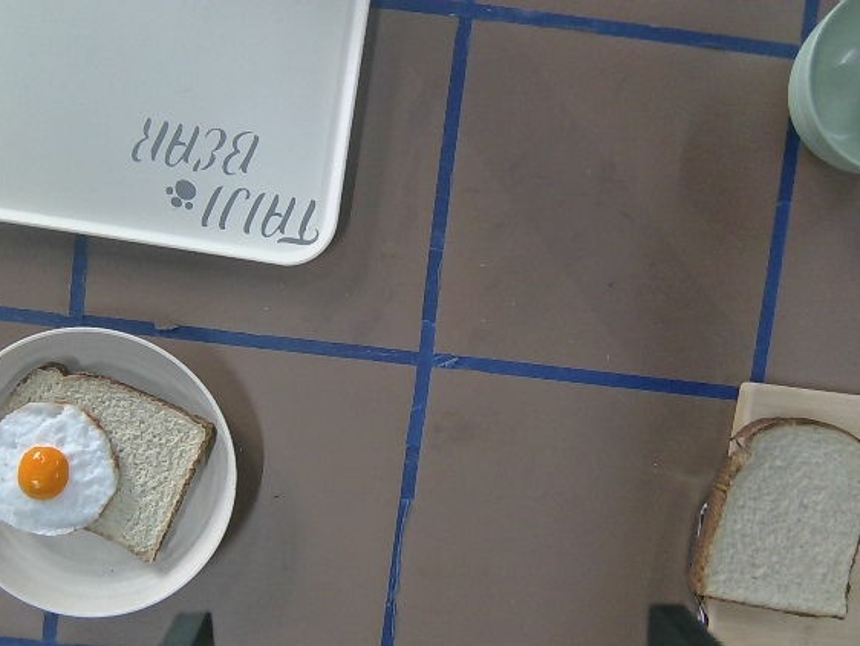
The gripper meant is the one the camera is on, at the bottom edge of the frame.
- Does the end effector need a leftward or rightward shift to align with the plate at (80, 574)?
- Left
- How much do the fingers need to go left or right to get in line with the fried egg at (45, 466)? Measure in inches.
- 9.1 inches to the left
- Along the tool's pointing axis, how far past the tip is the bread at (776, 547)? Measure in inches.
- 13.2 inches
- For alignment with the bread at (776, 547), what lateral step should the arm take? Measure in inches.
- 10.8 inches to the right
- How far must I push the gripper forward so the fingertips line up with the plate at (80, 574)? Measure in inches.
- 13.2 inches
